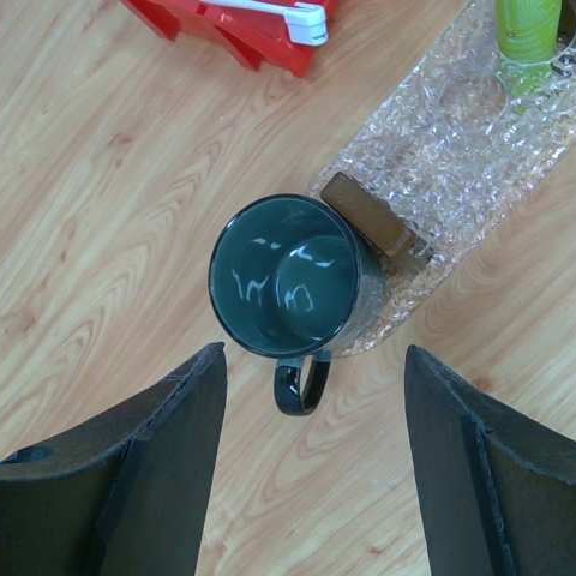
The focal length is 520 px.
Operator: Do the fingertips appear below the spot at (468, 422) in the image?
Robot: No
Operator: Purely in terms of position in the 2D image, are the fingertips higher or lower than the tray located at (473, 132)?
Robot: Lower
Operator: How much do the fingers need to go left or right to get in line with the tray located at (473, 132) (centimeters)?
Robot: Right by 8.3 centimeters
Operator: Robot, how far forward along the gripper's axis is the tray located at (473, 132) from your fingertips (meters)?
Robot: 0.158 meters
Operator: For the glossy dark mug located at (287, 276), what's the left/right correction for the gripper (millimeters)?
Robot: Left by 21 millimeters
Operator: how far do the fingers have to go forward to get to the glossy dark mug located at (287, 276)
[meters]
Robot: 0.158 meters
